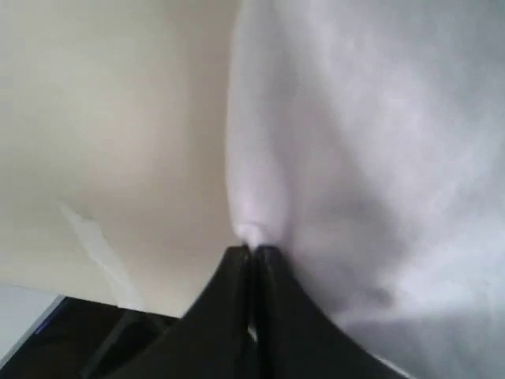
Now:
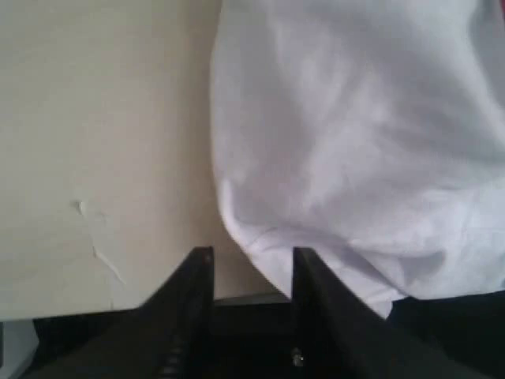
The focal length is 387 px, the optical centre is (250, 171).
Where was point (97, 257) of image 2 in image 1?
[87, 256]
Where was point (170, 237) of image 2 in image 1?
[166, 254]
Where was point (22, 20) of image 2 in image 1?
out of view
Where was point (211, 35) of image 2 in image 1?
out of view
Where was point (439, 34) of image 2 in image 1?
out of view
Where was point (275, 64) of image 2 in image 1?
[314, 27]
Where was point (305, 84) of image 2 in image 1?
[372, 70]
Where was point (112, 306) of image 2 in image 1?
[114, 304]
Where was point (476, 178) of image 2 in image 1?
out of view
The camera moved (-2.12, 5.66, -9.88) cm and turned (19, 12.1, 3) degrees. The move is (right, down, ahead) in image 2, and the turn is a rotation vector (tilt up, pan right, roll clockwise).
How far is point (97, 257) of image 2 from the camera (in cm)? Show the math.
Match in image 1: (87, 256)
Lens distortion: small
Without the rotation = (87, 256) rotated by (-19, -12.1, -3) degrees = (-49, 446)
Shift in y = 446 - 257 = 189 px
Pixels from centre = 446 - 171 = 275 px
Depth = (focal length × move down - pixels from centre × move ahead) / shift = (387 × 5.66 - 275 × (-9.88)) / 189 = (2190.42 - (-2717)) / 189 = 4907.42 / 189 = 26.0 cm
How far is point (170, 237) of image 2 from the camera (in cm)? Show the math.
Match in image 1: (166, 254)
Lens distortion: small
Without the rotation = (166, 254) rotated by (-19, -12.1, -3) degrees = (63, 427)
Shift in y = 427 - 237 = 190 px
Pixels from centre = 427 - 171 = 256 px
Depth = (focal length × move down - pixels from centre × move ahead) / shift = (387 × 5.66 - 256 × (-9.88)) / 190 = (2190.42 - (-2529.28)) / 190 = 4719.7 / 190 = 24.8 cm
